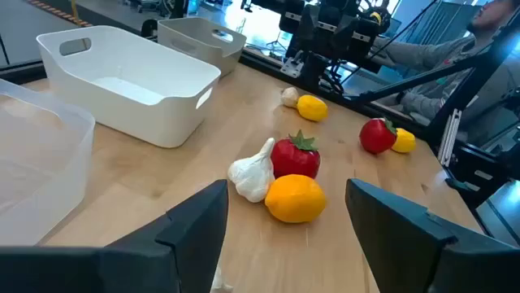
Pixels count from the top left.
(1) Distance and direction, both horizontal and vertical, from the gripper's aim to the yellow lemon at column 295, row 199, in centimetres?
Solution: 2.5 cm right, 9.3 cm down
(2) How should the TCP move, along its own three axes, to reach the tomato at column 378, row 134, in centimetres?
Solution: 21.0 cm right, 9.0 cm down, 38.4 cm forward
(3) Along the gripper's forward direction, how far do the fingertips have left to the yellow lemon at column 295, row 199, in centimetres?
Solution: 15.2 cm
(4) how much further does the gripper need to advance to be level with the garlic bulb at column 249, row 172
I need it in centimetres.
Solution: 17.8 cm
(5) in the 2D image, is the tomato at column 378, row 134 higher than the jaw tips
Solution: yes
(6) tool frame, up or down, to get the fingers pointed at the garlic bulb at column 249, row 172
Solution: down
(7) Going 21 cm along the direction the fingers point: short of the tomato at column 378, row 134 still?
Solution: yes
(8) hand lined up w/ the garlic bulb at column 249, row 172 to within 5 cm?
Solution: no
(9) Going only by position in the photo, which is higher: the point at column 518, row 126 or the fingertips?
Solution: the point at column 518, row 126
